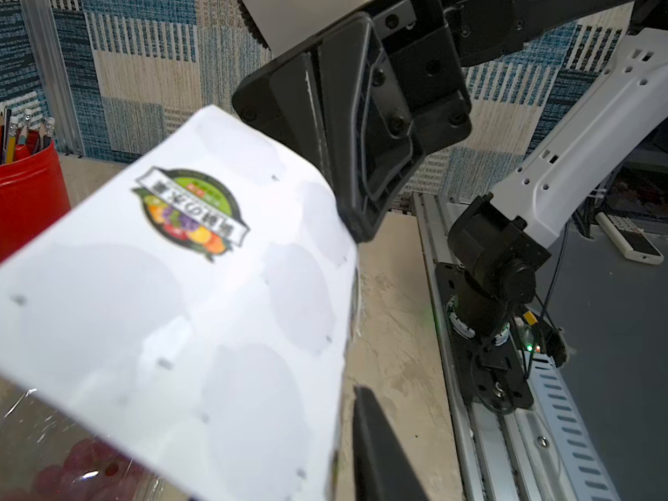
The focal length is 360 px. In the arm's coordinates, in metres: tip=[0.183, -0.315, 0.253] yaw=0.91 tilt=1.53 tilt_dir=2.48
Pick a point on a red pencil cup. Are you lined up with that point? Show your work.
Red pencil cup: pixel (1, 203)
Going straight down, the gripper lands at: (314, 406)
Error right in the image ≈ -0.311 m
Error up in the image ≈ 0.263 m
Image right, in the arm's axes = (cos(yaw), sin(yaw)) = (cos(0.91), sin(0.91)) = (0.614, 0.790)
Image up, in the arm's axes = (-sin(yaw), cos(yaw)) = (-0.790, 0.614)
Move = error right · image right + error up · image up = -0.311 · (0.614, 0.790) + 0.263 · (-0.790, 0.614) = (-0.399, -0.084) m
Goal = tip + move = (0.183, -0.315) + (-0.399, -0.084) = (-0.216, -0.399) m
Length of the move = √((-0.399)² + (-0.084)²) = 0.408 m
Lined up (within 0.02 m)? 0.408 ≥ 0.02, so no
